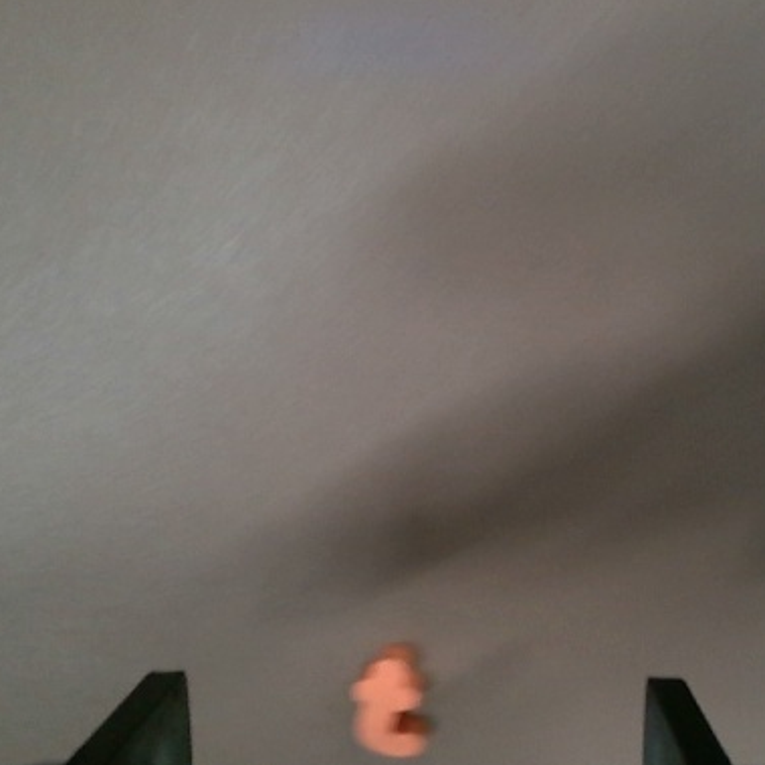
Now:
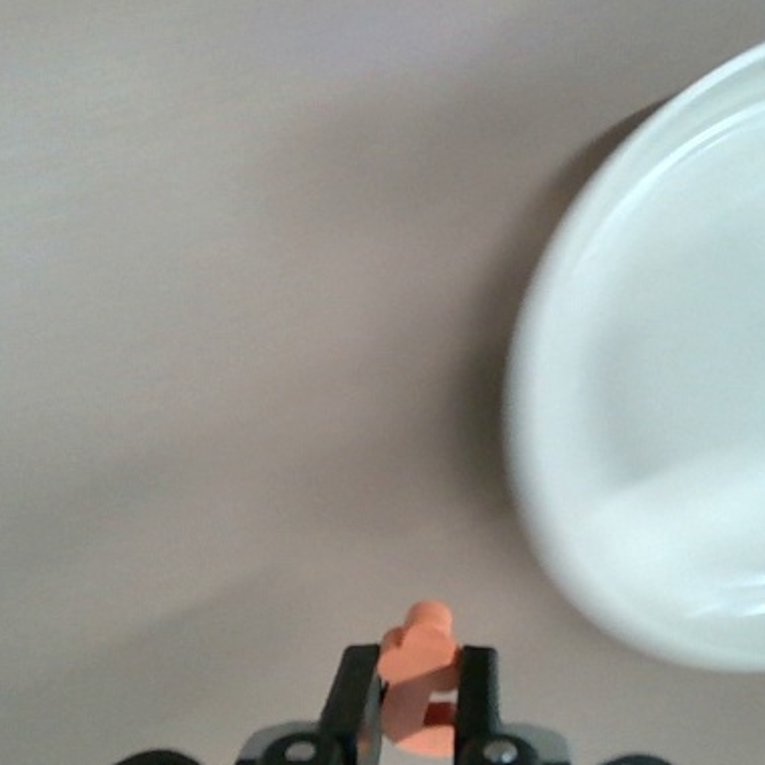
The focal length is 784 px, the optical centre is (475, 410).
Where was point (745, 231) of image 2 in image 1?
out of view
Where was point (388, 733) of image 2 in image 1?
moved
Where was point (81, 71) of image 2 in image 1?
out of view
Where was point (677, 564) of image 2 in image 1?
out of view
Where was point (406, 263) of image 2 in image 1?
out of view
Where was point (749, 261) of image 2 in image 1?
out of view
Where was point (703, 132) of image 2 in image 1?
out of view
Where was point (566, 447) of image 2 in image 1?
out of view
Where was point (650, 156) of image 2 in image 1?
out of view
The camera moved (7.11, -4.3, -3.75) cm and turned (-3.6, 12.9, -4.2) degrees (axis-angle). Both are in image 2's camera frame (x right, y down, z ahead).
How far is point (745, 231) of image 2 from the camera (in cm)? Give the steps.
In image 1: out of view, so can't triangulate
Depth ≈ 23.1 cm
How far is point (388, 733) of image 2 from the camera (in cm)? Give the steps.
In image 1: it moved, so can't triangulate
Depth ≈ 15.2 cm
